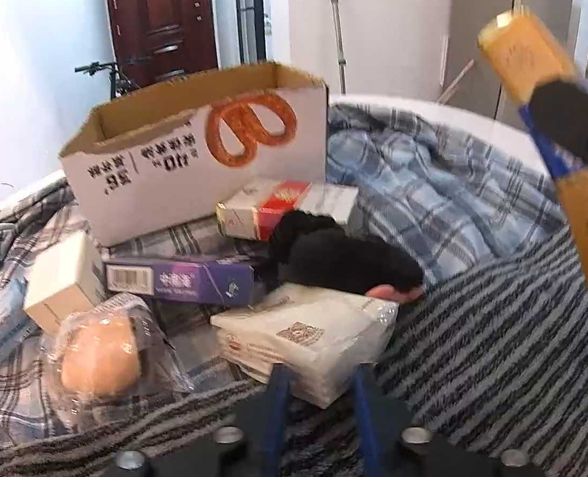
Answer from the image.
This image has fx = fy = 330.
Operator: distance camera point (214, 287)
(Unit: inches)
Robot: About 5.9 inches
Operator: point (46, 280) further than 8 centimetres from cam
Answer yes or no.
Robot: Yes
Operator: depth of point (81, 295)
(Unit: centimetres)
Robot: About 14.9 centimetres
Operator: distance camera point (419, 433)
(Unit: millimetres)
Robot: About 66 millimetres
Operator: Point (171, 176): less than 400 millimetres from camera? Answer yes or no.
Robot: Yes
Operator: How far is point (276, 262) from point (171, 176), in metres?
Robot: About 0.126 metres
